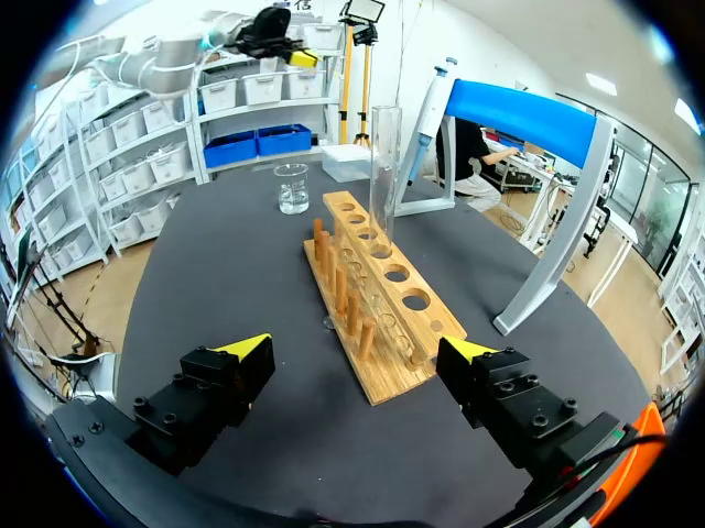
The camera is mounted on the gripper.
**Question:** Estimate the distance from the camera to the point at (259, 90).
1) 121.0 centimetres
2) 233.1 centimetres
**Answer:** 1

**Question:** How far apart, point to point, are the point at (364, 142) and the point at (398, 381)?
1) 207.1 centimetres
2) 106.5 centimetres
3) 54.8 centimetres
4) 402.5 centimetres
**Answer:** 1

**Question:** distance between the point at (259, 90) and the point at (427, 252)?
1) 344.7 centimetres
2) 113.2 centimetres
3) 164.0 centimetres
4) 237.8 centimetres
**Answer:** 3

